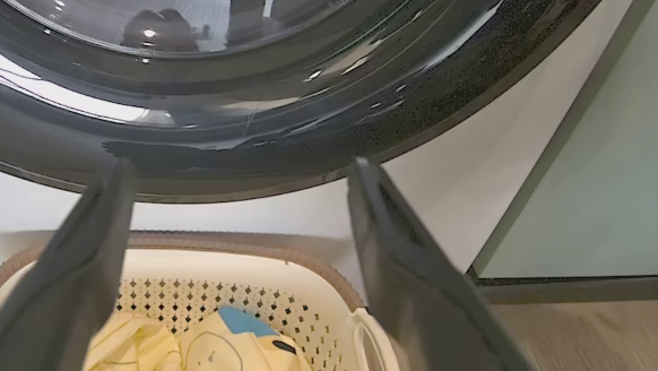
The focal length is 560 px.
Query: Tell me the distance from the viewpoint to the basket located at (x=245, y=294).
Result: 49.7 cm.
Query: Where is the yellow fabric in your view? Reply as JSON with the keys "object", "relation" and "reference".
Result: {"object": "yellow fabric", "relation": "in", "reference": "basket"}
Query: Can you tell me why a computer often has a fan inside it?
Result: The fan moves air over hot parts such as the processor to keep them from overheating.
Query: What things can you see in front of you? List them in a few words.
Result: Washing machine, laundry basket, clothes, floor
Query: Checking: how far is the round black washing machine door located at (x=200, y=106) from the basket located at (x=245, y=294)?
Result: 21.9 cm.
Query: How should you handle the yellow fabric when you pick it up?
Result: Pinch a fold of the fabric firmly and lift it slowly so it doesn't snag on anything.
